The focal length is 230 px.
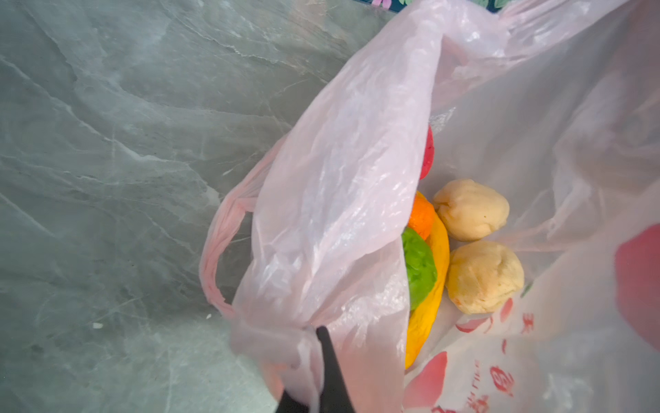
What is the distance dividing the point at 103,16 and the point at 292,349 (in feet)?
1.11

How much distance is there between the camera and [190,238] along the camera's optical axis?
19.4cm

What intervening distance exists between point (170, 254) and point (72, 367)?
3.28 inches

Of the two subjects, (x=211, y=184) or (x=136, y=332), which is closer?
(x=136, y=332)

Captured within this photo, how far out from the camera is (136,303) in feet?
0.56

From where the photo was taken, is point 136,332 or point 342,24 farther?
point 342,24

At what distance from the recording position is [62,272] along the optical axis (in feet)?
0.53

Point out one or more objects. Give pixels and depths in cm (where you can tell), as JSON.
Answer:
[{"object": "yellow banana", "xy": [438, 264]}, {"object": "green fruit", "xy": [418, 267], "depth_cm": 17.7}, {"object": "orange", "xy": [420, 216], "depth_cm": 21.2}]

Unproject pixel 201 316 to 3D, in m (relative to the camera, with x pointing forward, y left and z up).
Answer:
(0.180, 0.090, -0.079)

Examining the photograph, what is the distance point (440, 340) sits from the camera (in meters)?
0.23

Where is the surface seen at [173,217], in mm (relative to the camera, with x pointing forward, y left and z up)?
(194, 121, -7)

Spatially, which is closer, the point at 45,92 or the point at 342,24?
the point at 45,92

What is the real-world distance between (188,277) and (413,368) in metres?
0.22

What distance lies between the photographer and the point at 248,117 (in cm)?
24.6

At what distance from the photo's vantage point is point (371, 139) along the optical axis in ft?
0.33

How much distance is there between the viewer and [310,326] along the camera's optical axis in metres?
0.09

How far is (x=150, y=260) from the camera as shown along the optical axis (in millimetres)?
180

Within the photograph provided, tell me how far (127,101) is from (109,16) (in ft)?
0.32
